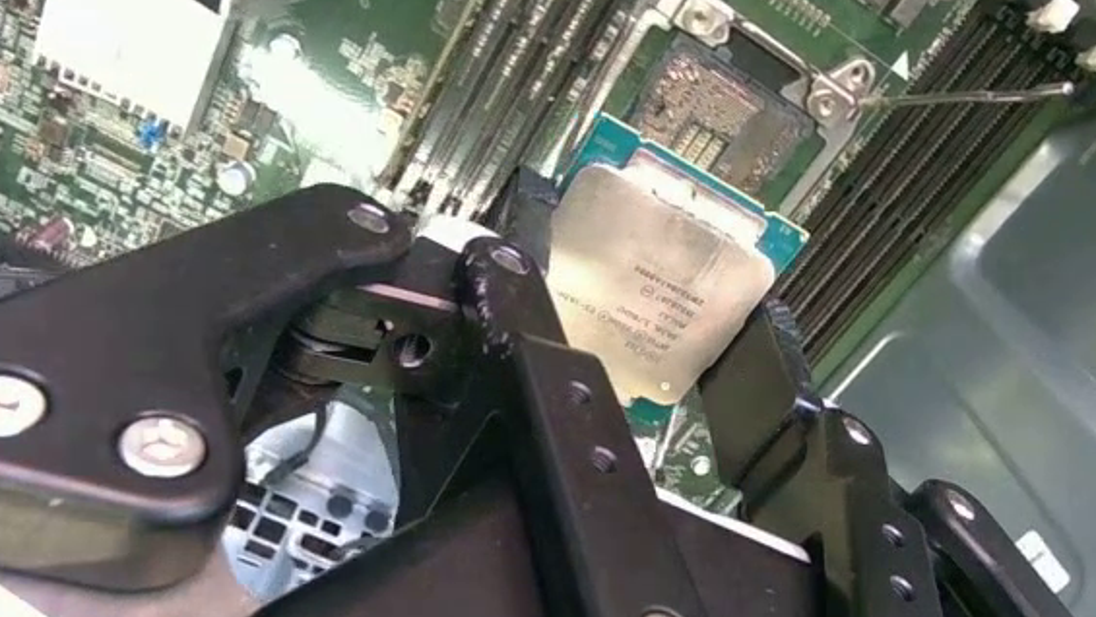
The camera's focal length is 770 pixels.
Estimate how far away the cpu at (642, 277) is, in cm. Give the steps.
Real span ≈ 4.2 cm
Edge pixels: (552, 222), (734, 333)
Apparent span = √((734 - 552)² + (333 - 222)²) = 213 px
Depth = focal length × real span / apparent span = 770 × 4.2 / 213 = 15.2 cm
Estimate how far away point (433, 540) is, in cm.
7.2
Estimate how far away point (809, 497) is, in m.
0.11
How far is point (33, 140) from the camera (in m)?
0.24
